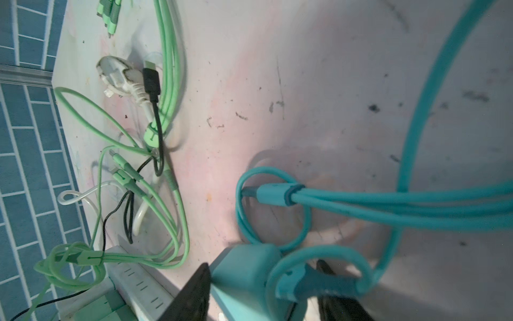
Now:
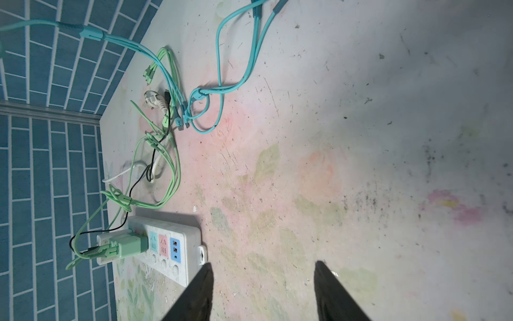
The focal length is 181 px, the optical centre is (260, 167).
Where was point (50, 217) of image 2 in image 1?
[2, 223]
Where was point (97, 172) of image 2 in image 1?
[63, 156]
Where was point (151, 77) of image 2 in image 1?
[112, 20]
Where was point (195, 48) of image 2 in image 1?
out of view
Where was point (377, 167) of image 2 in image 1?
out of view
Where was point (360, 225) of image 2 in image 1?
out of view
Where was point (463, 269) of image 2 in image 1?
out of view
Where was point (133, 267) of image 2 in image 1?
hidden
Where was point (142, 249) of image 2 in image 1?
out of view
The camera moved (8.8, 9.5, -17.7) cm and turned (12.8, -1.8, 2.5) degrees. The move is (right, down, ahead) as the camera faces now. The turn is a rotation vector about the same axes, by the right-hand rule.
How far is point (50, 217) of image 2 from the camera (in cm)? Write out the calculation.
Same point in image 1: (2, 223)
Lens distortion: small
Without the rotation = (2, 223) rotated by (-12.8, 1.8, -2.5) degrees = (-4, 280)
Shift in y = 280 - 217 = 63 px
Pixels from centre = 280 - 167 = 113 px
Depth = (focal length × move down - pixels from centre × move ahead) / shift = (181 × 9.5 - 113 × (-17.7)) / 63 = (1719.5 - (-2000.1)) / 63 = 3719.6 / 63 = 59.0 cm
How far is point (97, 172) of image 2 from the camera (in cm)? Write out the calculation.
Same point in image 1: (63, 156)
Lens distortion: small
Without the rotation = (63, 156) rotated by (-12.8, 1.8, -2.5) degrees = (73, 205)
Shift in y = 205 - 172 = 33 px
Pixels from centre = 205 - 167 = 38 px
Depth = (focal length × move down - pixels from centre × move ahead) / shift = (181 × 9.5 - 38 × (-17.7)) / 33 = (1719.5 - (-672.6)) / 33 = 2392.1 / 33 = 72.5 cm
